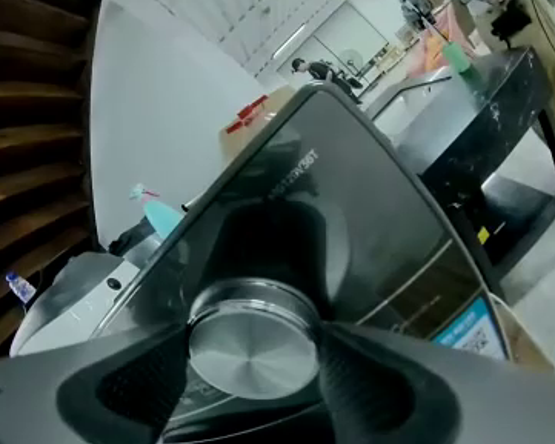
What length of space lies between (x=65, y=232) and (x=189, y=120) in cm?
133.8

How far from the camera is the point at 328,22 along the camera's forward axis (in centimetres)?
445.3

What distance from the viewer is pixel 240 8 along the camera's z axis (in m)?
2.788

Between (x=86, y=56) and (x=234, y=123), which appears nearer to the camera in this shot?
(x=234, y=123)

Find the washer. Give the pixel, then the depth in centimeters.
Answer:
(383, 206), 9.4 centimeters

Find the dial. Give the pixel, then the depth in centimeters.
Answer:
[252, 341], 9.0 centimeters

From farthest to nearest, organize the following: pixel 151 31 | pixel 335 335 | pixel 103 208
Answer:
pixel 103 208 > pixel 151 31 > pixel 335 335

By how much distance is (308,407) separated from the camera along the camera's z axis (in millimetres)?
133

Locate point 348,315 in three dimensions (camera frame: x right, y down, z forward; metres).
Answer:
(0.040, 0.052, 0.125)

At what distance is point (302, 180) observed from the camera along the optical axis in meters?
0.092

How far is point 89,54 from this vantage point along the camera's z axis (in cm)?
110.9

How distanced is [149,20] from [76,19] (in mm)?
538

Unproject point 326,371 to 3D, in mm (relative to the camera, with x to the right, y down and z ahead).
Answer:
(21, 62, 88)

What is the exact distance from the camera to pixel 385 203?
9.4 centimetres

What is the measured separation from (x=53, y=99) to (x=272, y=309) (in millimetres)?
1847

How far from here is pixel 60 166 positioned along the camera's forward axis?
122.7 cm

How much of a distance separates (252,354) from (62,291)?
0.786 metres

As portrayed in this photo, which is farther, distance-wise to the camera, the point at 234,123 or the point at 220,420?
the point at 234,123

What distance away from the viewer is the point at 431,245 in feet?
0.324
